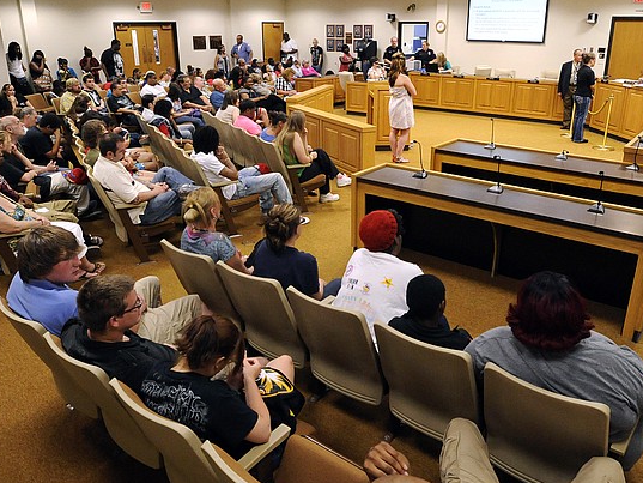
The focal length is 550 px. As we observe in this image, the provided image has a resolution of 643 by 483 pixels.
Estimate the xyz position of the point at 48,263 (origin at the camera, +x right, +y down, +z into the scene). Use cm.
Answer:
(-123, 10, 250)

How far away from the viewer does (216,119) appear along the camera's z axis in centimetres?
723

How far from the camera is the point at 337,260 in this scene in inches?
186

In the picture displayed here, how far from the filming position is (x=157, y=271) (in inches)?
177

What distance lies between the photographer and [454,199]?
400 cm

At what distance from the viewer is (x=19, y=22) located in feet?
41.0

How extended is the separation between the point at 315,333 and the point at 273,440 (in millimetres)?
749

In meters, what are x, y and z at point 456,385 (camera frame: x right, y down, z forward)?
(0.51, 0.54, 2.08)

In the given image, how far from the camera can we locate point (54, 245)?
2.50m

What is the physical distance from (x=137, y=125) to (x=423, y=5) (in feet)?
34.8

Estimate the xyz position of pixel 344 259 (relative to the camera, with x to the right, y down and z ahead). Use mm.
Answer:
(197, 155, 4764)

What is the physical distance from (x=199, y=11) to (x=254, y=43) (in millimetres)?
2327

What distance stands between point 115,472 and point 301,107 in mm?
6816

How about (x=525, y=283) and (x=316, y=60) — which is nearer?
(x=525, y=283)

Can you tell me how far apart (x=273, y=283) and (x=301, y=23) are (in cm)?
1795

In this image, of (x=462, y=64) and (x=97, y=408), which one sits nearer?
(x=97, y=408)

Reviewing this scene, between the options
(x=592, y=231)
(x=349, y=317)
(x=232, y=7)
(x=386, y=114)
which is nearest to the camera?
(x=349, y=317)

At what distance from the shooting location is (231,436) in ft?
5.86

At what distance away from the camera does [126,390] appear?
73.9 inches

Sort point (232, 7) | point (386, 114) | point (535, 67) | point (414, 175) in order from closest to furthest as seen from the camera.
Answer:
1. point (414, 175)
2. point (386, 114)
3. point (535, 67)
4. point (232, 7)

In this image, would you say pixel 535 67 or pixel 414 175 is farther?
pixel 535 67

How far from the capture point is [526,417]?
1.91m

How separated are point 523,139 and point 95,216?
24.1ft
